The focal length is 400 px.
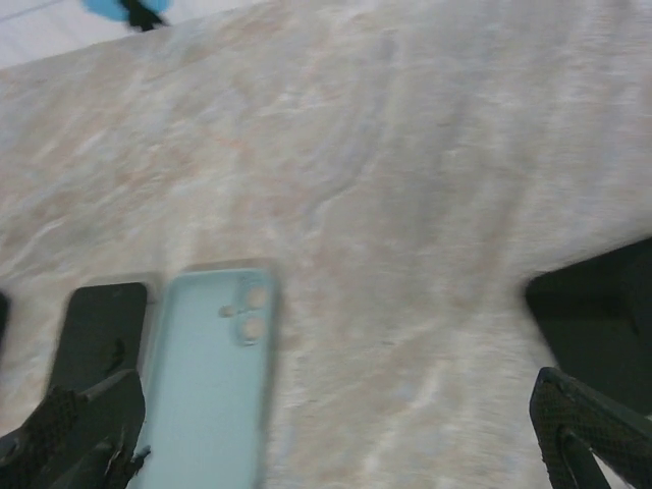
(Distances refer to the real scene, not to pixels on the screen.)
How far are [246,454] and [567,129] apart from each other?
0.250 m

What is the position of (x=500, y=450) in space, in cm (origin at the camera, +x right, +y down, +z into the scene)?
(7.6, 9.2, 17.6)

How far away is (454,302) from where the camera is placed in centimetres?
20.6

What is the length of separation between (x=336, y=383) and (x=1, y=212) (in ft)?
1.066

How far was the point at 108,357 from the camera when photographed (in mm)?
238

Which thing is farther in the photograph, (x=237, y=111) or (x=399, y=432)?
(x=237, y=111)

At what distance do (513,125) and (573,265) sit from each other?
0.305ft

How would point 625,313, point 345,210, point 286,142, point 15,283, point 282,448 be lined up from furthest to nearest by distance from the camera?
point 15,283 > point 286,142 > point 345,210 > point 282,448 > point 625,313

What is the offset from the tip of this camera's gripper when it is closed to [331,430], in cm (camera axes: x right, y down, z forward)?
(-0.1, 5.8, 10.4)

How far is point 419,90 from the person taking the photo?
0.263 m

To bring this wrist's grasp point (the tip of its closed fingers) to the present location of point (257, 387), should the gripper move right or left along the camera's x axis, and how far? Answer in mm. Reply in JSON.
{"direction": "left", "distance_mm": 42}

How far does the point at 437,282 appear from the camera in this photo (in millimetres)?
212

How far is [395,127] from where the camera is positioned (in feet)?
0.841

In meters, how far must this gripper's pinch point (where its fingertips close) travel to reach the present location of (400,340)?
0.117

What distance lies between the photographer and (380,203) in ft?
0.784

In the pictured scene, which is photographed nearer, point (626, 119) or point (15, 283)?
point (626, 119)

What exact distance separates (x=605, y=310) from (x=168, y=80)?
352 millimetres

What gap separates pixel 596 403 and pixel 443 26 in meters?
0.276

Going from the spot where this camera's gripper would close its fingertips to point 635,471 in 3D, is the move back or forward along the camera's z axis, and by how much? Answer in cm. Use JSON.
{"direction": "back", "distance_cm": 3.1}

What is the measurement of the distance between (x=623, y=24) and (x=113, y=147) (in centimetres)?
37.1

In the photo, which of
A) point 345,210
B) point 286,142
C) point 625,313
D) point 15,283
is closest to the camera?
point 625,313

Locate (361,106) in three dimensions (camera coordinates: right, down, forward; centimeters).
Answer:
(2.1, -9.4, 27.1)

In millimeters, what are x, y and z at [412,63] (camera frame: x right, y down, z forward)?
(57, -125, 273)

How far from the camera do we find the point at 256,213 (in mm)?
261

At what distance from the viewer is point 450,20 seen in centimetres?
27.9

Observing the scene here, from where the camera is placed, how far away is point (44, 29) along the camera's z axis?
0.399 metres

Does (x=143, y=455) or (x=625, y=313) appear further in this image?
(x=143, y=455)
